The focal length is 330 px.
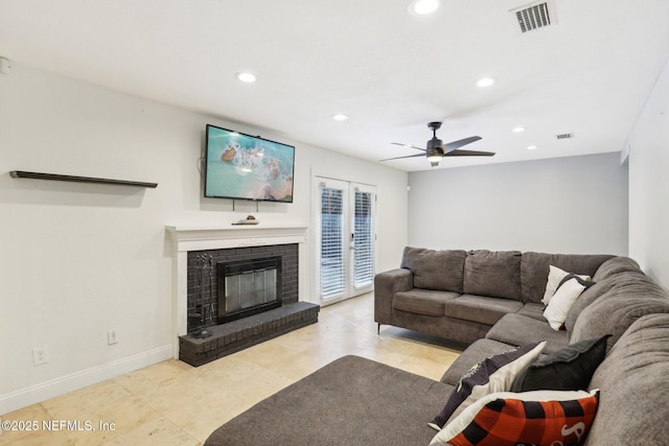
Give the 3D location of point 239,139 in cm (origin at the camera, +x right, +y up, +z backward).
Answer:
(-105, 93, -368)

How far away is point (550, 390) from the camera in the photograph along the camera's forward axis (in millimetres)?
1100

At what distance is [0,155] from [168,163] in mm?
1183

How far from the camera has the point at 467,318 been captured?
3.33 metres

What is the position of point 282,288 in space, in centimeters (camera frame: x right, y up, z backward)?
(-68, -86, -432)

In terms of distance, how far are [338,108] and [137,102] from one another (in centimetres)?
186

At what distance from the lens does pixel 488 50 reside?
2.17m

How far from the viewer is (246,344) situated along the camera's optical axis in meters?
3.47

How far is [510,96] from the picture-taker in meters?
2.97

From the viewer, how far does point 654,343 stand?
1.05 m

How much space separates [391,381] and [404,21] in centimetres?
197

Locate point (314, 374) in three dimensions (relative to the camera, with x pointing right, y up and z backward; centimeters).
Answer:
(-11, -84, -182)

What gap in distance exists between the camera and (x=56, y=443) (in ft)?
6.61

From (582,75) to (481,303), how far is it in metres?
2.16

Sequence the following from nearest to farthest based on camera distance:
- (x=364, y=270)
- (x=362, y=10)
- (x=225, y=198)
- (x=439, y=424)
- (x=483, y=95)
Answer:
(x=439, y=424), (x=362, y=10), (x=483, y=95), (x=225, y=198), (x=364, y=270)

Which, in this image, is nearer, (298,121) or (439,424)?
(439,424)

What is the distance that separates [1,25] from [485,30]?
2828 mm

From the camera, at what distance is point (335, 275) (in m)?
5.37

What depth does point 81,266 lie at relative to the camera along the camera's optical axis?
2.69 m

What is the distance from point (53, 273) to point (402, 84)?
314 cm

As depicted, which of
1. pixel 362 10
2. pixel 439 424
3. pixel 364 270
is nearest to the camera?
pixel 439 424

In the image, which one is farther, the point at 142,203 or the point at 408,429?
the point at 142,203

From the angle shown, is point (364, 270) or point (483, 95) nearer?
point (483, 95)
